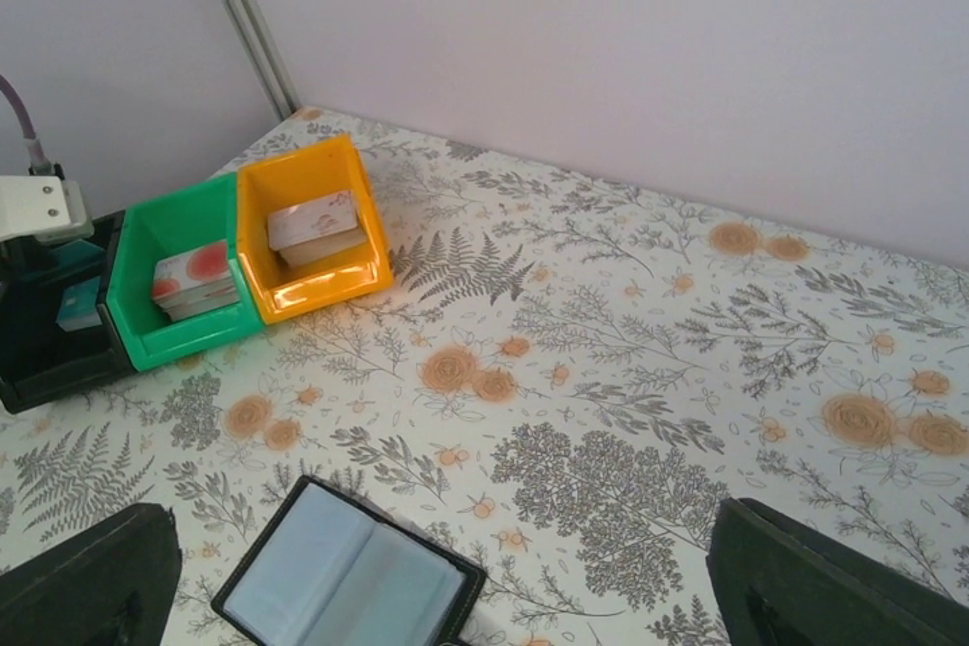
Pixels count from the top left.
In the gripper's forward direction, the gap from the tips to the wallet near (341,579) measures nineteen centimetres.
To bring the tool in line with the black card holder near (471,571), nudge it right.
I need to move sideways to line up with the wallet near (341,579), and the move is seven centimetres to the left.
